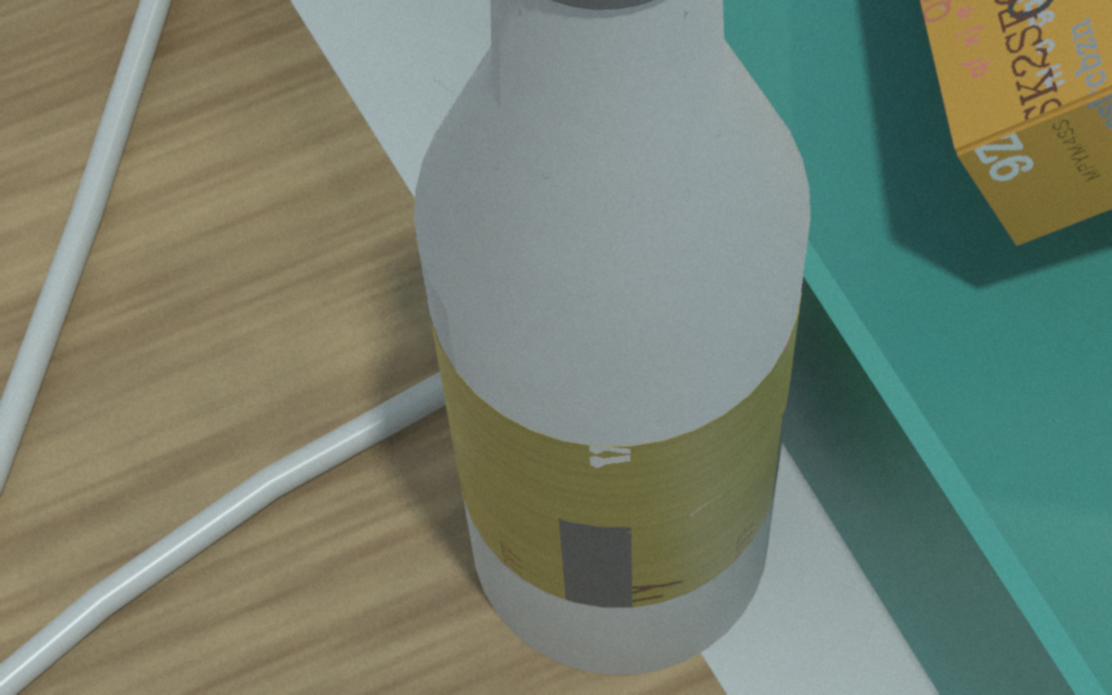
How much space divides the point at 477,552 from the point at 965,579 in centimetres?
9.7

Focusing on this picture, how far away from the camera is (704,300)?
0.350 meters

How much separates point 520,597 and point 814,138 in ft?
0.430

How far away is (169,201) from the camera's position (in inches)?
20.91

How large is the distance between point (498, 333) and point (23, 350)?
0.604 ft

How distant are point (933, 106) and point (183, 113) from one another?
0.540ft

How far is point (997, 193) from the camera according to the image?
46.5 centimetres

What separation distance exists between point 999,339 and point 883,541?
2.52 inches

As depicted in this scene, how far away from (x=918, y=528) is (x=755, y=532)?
0.030m

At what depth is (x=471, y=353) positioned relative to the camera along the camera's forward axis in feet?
1.209

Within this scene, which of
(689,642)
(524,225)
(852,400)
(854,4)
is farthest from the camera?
(854,4)

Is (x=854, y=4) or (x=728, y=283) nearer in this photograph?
(x=728, y=283)

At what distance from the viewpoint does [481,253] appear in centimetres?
35.0

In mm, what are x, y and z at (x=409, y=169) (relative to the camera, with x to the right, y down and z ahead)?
(-32, -39, 532)

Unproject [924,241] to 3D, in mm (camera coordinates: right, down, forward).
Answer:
(78, -22, 517)

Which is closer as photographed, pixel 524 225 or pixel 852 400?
pixel 524 225

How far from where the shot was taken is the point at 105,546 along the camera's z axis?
497mm

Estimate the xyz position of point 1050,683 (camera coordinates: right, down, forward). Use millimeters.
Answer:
(83, 56, 409)

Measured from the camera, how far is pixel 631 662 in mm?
475

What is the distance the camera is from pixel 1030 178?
1.516 feet

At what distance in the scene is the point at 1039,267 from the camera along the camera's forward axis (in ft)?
1.686

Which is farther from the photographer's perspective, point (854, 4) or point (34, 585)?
point (854, 4)

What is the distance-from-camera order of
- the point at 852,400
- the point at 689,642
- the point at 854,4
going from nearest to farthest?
the point at 852,400 < the point at 689,642 < the point at 854,4
